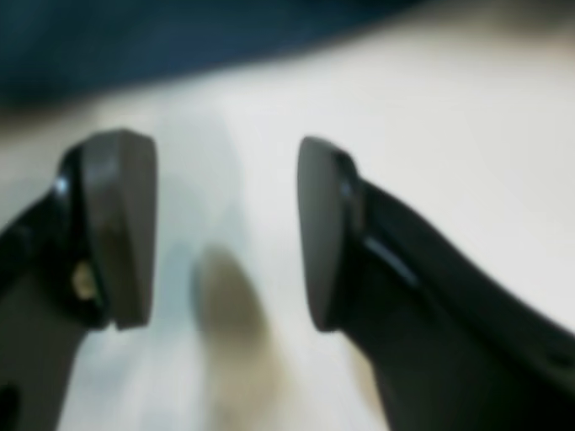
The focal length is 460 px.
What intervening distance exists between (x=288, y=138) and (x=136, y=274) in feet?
0.245

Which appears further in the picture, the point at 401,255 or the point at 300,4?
the point at 300,4

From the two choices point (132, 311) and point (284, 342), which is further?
point (284, 342)

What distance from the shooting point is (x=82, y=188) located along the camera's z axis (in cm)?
8.1

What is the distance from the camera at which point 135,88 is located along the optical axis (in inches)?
5.80

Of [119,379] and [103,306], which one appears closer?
[103,306]

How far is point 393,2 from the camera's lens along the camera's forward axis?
0.143 m

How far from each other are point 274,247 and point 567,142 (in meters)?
0.088

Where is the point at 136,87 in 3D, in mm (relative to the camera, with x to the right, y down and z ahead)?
(-50, -42, 147)

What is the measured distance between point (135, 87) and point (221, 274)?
68 millimetres

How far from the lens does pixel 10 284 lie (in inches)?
2.57

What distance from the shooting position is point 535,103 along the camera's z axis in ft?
0.467

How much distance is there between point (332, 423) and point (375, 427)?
0.013 m

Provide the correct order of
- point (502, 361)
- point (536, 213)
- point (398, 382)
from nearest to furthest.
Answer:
point (502, 361) → point (398, 382) → point (536, 213)

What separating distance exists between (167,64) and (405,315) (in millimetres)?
112

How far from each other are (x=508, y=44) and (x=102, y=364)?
159mm

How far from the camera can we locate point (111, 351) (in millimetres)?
147

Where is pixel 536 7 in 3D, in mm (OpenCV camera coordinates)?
(71, -60, 142)

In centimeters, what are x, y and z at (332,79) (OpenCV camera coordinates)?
(1.3, -4.2, 14.4)

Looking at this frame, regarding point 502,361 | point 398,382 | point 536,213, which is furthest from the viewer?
point 536,213

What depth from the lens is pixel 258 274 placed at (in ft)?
0.476

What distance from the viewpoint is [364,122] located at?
144 millimetres

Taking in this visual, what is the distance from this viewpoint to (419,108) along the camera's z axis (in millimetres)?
143
